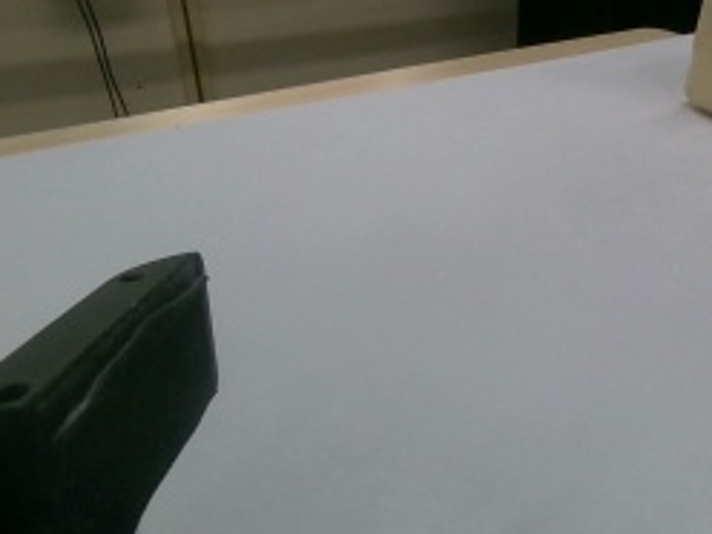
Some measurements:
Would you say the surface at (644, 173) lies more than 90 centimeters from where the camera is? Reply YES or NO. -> NO
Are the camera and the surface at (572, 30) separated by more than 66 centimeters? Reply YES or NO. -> YES
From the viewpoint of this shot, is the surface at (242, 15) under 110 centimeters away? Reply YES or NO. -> NO
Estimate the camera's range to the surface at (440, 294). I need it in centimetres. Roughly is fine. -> 27
